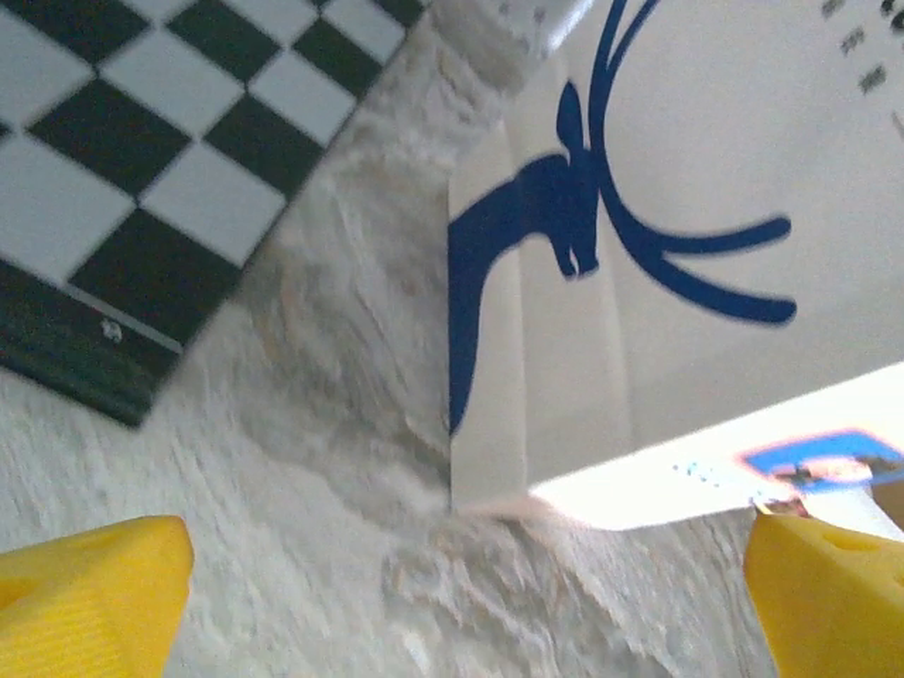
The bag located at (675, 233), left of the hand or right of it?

right

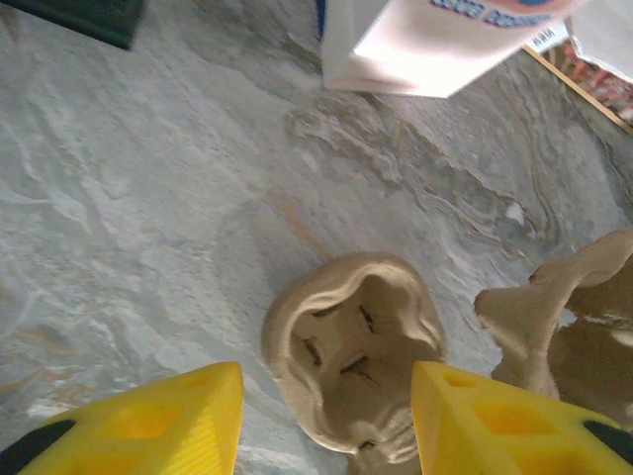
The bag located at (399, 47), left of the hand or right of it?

right

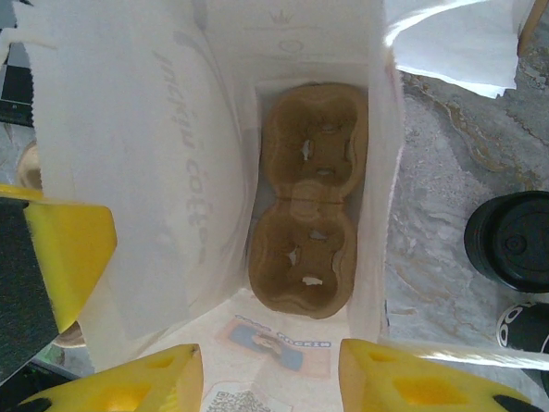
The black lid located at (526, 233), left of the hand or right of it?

right

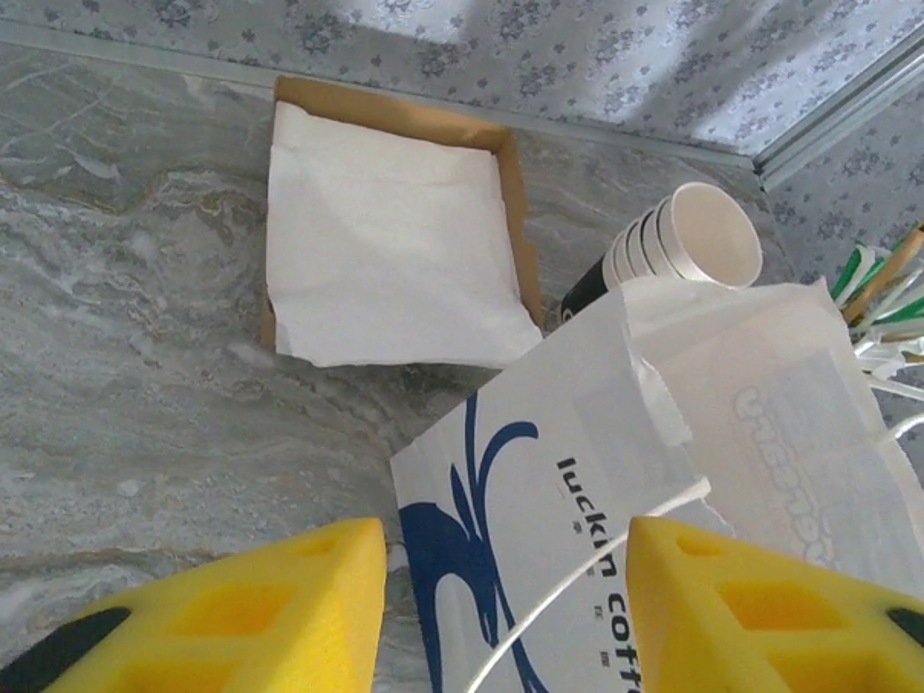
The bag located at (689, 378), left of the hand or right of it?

right

